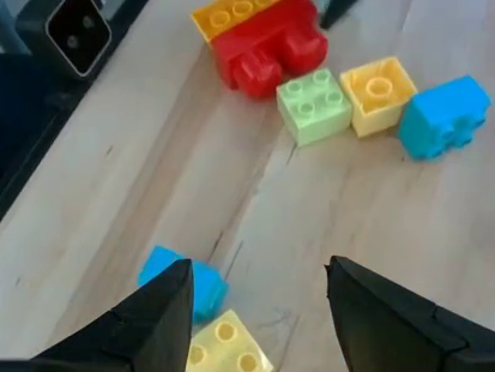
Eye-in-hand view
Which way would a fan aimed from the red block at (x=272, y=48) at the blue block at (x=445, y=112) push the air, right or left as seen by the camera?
right

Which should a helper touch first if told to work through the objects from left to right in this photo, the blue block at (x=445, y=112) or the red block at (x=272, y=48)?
the red block

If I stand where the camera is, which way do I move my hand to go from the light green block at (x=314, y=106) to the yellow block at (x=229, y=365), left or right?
left

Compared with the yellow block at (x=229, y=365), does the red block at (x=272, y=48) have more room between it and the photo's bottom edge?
yes

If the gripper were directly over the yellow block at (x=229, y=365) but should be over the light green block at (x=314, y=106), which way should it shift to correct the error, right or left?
right

